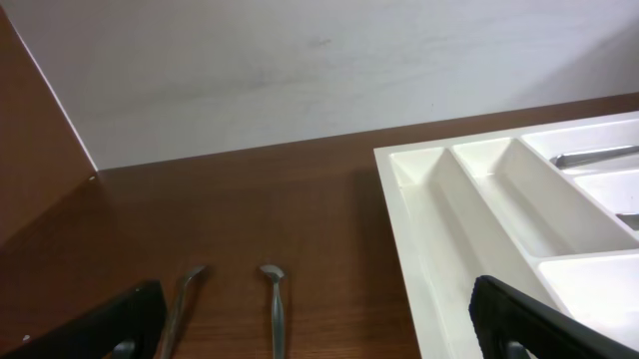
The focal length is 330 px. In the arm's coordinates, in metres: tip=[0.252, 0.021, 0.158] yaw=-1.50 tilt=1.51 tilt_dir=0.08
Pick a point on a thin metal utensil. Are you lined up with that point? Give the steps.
Thin metal utensil: pixel (192, 272)
Where the gripper would land if it went straight down: below the image
Offset right in the image ≈ -0.170 m
Offset up in the image ≈ 0.190 m
Image right, in the arm's axes = (cos(yaw), sin(yaw)) = (cos(-1.50), sin(-1.50)) = (0.071, -0.997)
Image up, in the arm's axes = (-sin(yaw), cos(yaw)) = (0.997, 0.071)
Move = offset right × image right + offset up × image up = -0.170 × (0.071, -0.997) + 0.190 × (0.997, 0.071) = (0.177, 0.183) m
Target = tip + move = (0.252, 0.021) + (0.177, 0.183) = (0.429, 0.204) m
Length of the move = √(0.177² + 0.183²) = 0.255 m
Lined up (within 0.02 m)? 0.255 ≥ 0.02, so no
